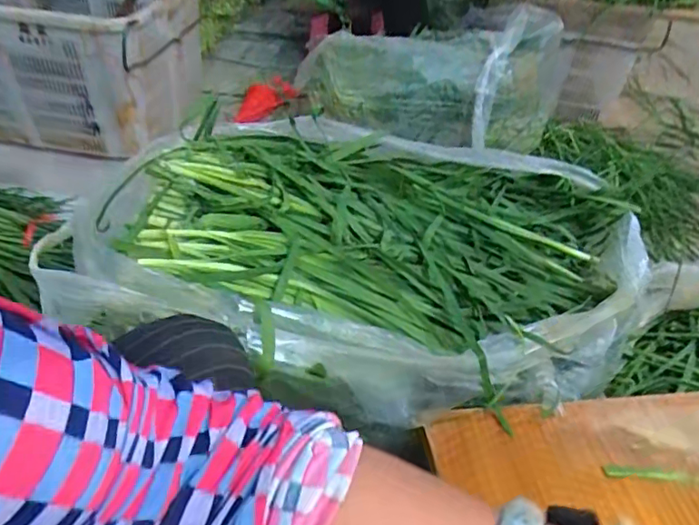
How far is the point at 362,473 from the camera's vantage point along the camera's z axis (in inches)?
9.09

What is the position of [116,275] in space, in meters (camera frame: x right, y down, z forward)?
(-0.189, 0.011, 0.445)

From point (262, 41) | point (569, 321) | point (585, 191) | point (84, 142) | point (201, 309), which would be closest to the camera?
point (201, 309)

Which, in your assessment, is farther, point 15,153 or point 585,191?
point 15,153

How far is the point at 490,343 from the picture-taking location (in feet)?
1.733

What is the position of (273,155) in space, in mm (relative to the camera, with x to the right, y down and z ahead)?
(-92, -130, 668)

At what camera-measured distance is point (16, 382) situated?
0.177m

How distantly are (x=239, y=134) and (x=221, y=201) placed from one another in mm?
162

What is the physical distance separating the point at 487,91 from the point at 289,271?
2.641ft

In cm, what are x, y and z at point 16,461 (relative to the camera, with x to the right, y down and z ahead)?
(-10.3, 6.2, 16.9)

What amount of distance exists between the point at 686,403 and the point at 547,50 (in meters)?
0.804

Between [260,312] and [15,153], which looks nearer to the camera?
[260,312]

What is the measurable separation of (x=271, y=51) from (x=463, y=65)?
127.9 cm

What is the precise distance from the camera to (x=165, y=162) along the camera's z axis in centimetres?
58.0

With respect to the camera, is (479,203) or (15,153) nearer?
(479,203)

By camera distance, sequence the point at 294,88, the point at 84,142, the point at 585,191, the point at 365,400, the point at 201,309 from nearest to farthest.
1. the point at 201,309
2. the point at 365,400
3. the point at 585,191
4. the point at 294,88
5. the point at 84,142

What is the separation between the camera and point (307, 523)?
21.1cm

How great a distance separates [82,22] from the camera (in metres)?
1.037

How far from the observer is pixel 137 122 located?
133.7 centimetres

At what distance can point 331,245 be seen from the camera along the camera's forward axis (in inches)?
20.78

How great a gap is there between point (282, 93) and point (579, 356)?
1035mm

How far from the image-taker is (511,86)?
44.62 inches
